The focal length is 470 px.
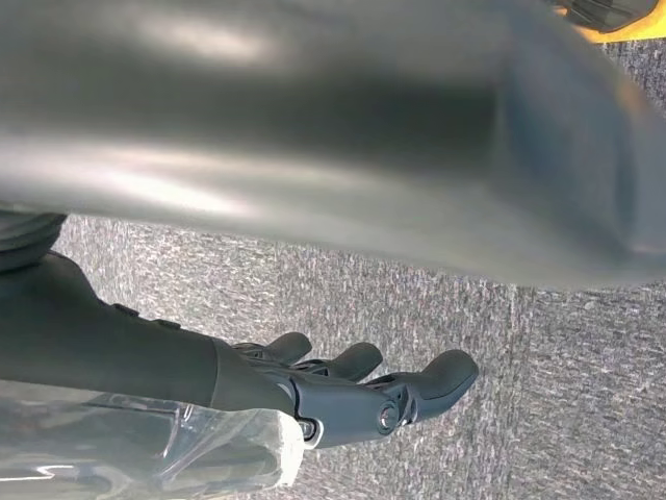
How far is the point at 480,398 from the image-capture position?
742 mm

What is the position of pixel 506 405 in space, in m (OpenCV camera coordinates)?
(0.273, 0.245, 0.719)

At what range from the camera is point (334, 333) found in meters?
0.91

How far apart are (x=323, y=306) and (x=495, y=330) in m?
0.34

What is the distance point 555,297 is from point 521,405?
0.598 ft

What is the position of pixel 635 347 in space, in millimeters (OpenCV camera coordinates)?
(403, 130, 598)

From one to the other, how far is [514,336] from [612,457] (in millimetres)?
209

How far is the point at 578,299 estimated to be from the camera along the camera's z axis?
2.073 ft

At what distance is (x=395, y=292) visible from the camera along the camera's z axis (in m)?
0.81

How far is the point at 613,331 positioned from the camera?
2.004ft

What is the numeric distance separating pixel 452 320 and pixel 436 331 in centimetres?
3.7

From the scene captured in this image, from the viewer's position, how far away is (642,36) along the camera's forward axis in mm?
528

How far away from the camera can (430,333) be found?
78.0 cm

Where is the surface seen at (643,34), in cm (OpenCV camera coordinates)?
(36.6, -25.3, 52.6)

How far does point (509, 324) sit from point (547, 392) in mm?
113

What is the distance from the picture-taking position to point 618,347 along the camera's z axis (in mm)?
609

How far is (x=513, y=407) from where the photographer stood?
0.71m
